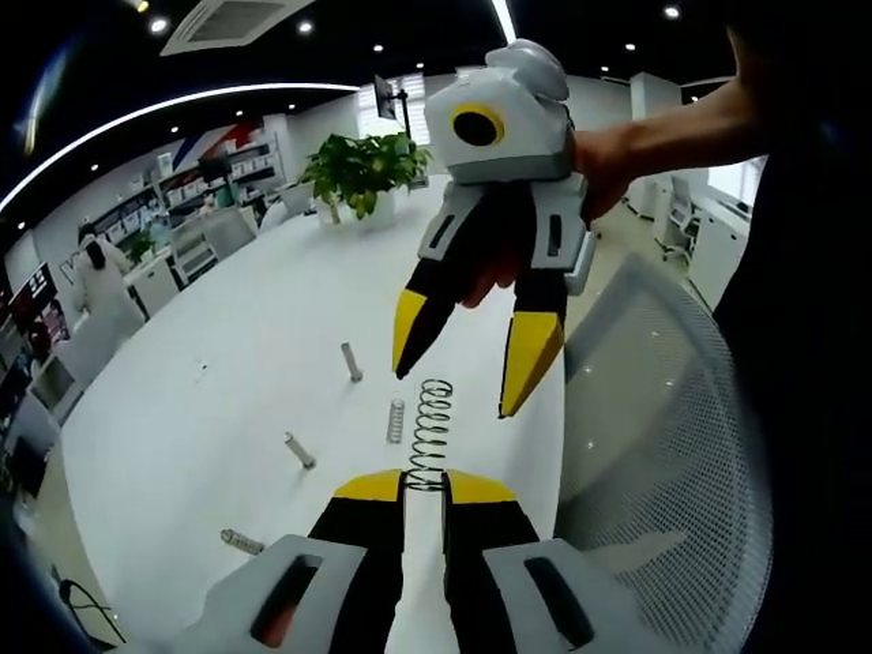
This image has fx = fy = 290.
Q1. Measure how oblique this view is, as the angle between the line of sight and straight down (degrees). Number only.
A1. 53

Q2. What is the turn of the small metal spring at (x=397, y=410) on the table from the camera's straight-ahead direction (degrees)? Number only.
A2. 4

